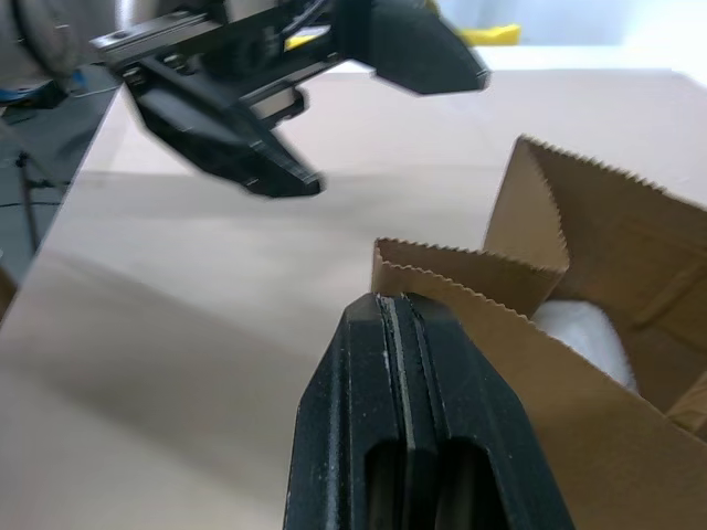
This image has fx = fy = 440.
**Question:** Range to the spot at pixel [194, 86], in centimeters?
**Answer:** 14.3 cm

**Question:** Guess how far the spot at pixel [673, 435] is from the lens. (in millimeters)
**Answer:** 87 mm

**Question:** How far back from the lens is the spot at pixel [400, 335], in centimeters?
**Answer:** 7.2 cm

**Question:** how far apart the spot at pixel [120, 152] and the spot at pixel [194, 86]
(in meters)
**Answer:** 0.301 m

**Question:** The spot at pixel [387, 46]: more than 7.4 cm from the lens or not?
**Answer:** yep

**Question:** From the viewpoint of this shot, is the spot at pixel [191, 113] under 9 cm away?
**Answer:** nope

